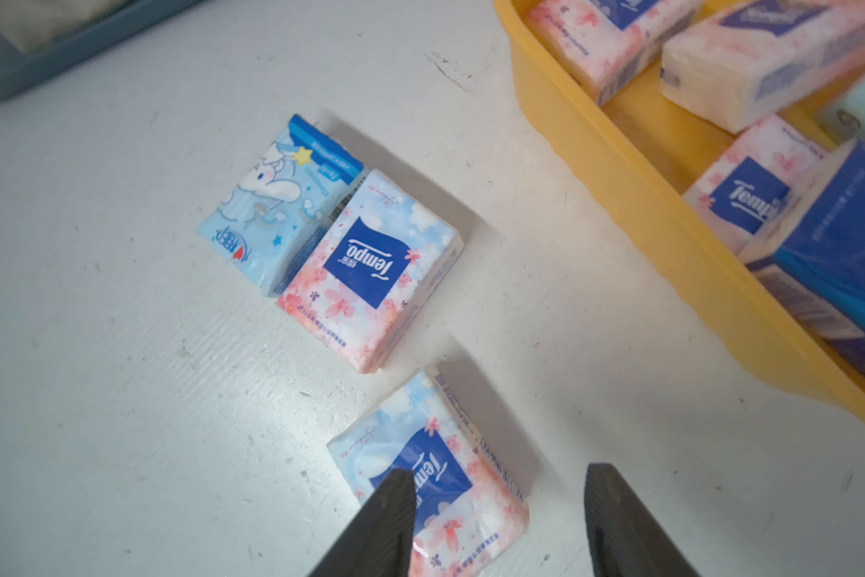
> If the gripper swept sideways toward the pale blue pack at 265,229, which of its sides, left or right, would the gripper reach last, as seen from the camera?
left
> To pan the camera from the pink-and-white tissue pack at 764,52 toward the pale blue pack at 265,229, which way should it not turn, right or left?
right
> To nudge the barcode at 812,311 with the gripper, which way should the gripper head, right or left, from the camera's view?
right
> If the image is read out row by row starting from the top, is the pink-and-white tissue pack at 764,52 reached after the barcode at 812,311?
no
